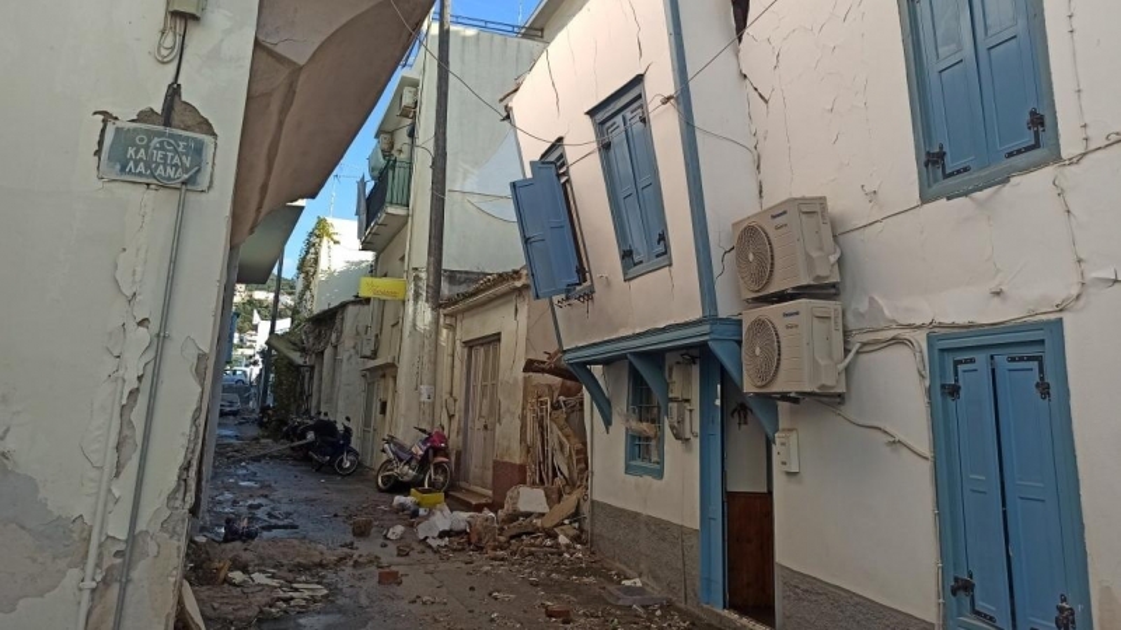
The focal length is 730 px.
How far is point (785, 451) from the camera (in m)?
5.117
